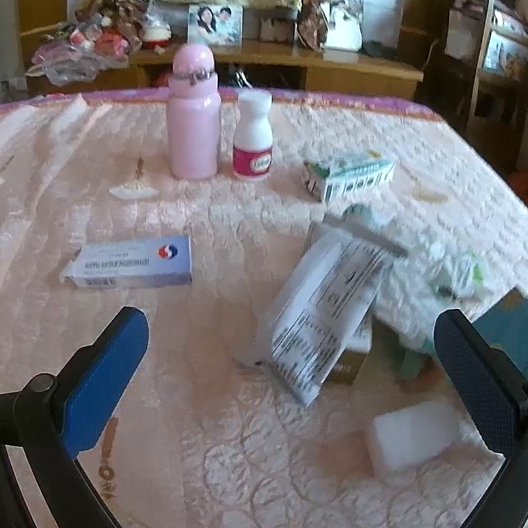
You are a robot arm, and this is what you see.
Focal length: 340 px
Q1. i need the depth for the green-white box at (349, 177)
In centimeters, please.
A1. About 39.6 cm from the camera.

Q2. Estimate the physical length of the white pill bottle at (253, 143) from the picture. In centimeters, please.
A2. Roughly 10.8 cm at its longest.

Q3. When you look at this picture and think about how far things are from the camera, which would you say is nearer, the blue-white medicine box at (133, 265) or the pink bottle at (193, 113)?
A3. Should be the blue-white medicine box.

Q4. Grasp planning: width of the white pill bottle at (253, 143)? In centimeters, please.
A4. 4.6 cm

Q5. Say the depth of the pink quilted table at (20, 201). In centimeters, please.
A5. Somewhere near 34.3 cm.

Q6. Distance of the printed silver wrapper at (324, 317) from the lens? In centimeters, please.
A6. The camera is 20.4 cm from the printed silver wrapper at (324, 317).

